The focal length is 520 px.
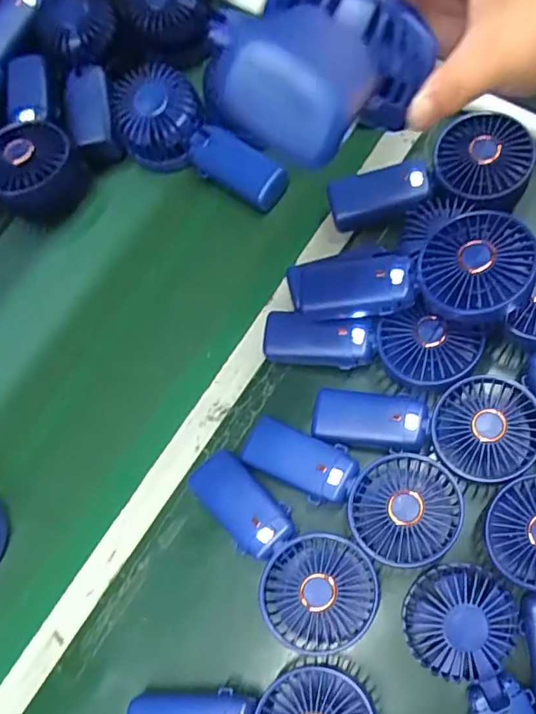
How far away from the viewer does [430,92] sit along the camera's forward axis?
287 mm

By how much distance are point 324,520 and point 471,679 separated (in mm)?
171

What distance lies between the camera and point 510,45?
0.286 metres

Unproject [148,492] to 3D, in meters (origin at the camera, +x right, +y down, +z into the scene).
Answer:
(-0.098, 0.125, 0.462)

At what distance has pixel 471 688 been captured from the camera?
0.316 metres

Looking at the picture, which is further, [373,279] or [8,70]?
[8,70]

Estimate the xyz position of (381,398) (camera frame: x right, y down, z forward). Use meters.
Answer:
(0.096, 0.039, 0.420)

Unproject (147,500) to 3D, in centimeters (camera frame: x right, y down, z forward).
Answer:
(-9.9, 13.1, 45.9)

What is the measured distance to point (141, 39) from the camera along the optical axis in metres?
0.630

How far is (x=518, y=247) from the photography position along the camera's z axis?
37.9 cm

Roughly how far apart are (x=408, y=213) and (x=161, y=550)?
0.363 metres

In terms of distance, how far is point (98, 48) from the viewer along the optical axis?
2.068 ft

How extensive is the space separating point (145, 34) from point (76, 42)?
0.212ft

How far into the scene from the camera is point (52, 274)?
1.998 ft

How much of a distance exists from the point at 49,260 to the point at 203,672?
1.405 feet

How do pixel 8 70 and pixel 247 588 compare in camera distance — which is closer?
pixel 247 588

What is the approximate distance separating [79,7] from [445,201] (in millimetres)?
403

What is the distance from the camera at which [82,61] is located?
0.634m

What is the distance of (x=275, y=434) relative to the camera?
16.93 inches

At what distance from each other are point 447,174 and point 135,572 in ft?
1.423
